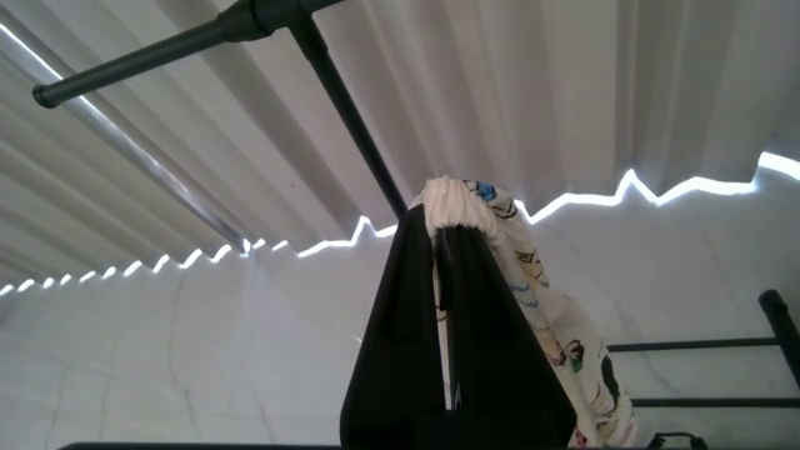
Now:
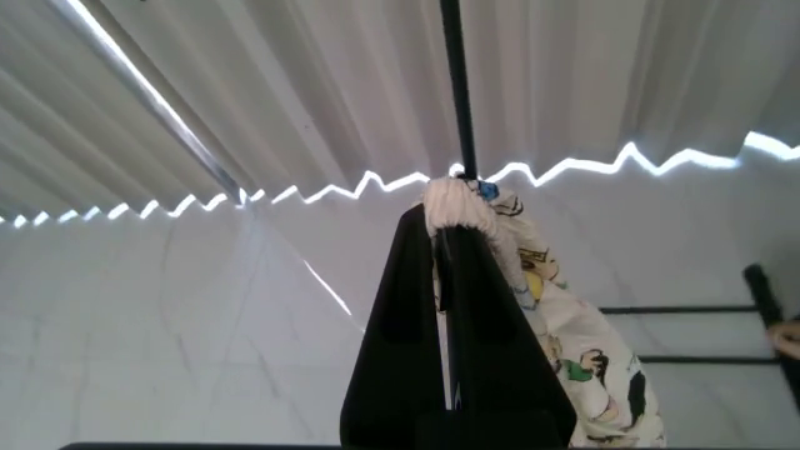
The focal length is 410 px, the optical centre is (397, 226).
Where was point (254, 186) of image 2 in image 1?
[255, 237]
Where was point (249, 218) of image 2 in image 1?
[252, 265]
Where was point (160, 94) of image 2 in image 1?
[156, 160]
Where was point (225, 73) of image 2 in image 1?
[210, 136]
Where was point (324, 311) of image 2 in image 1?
[322, 364]
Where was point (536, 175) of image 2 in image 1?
[531, 212]
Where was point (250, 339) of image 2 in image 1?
[251, 394]
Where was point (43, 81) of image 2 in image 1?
[52, 157]
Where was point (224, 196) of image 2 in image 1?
[229, 247]
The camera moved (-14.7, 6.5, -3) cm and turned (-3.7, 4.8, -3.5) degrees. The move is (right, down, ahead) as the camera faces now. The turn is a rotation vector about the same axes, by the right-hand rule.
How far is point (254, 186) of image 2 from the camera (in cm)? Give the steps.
In image 1: (255, 237)
Lens distortion: small
Without the rotation = (255, 237) rotated by (3.7, -4.8, 3.5) degrees = (216, 200)
Shift in x = 216 - 254 = -38 px
Pixels from centre = 216 - 397 = -181 px
Depth = (focal length · move right - pixels from centre · move ahead) / shift = (410 · (-14.7) - (-181) · (-3)) / (-38) = (-6027 - 543) / (-38) = -6570 / (-38) = 172.9 cm
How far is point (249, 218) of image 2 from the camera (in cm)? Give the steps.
In image 1: (252, 265)
Lens distortion: small
Without the rotation = (252, 265) rotated by (3.7, -4.8, 3.5) degrees = (211, 229)
Shift in x = 211 - 249 = -38 px
Pixels from centre = 211 - 397 = -186 px
Depth = (focal length · move right - pixels from centre · move ahead) / shift = (410 · (-14.7) - (-186) · (-3)) / (-38) = (-6027 - 558) / (-38) = -6585 / (-38) = 173.3 cm
